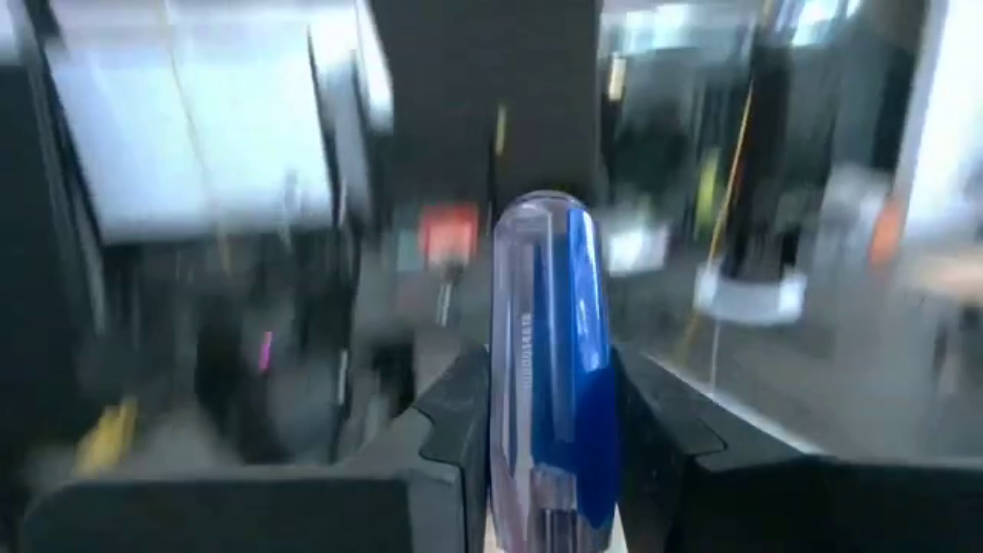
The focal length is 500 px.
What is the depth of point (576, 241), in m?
0.095
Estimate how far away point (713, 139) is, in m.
3.186
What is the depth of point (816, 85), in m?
3.155
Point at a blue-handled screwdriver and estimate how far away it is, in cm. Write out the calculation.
Location: (549, 369)
Endpoints: (492, 371), (613, 371)
Size in pixels = 613 - 492 = 121 px
Actual size: about 2.2 cm
Depth = focal length * actual size / size in pixels = 500 * 2.2 / 121 = 9.1 cm
